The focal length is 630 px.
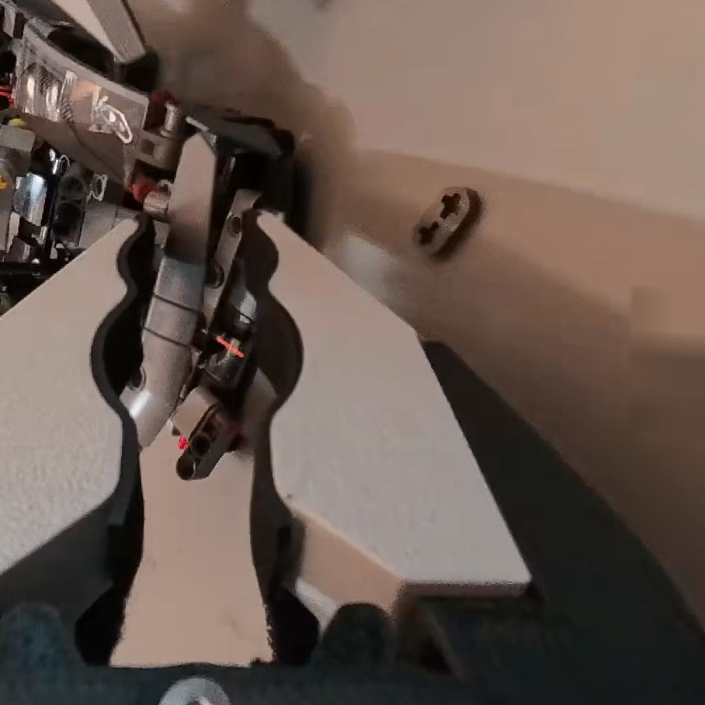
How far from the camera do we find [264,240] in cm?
12.0

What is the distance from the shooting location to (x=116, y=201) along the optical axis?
0.498 ft

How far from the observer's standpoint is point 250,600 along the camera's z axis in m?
0.193

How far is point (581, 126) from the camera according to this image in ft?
0.383

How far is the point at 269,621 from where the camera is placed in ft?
0.608

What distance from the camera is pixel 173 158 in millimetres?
143

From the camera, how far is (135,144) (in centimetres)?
14.1

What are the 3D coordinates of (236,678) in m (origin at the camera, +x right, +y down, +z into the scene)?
(-0.010, 0.027, 0.054)

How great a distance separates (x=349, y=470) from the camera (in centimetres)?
7.8

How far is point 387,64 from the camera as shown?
13.8 cm
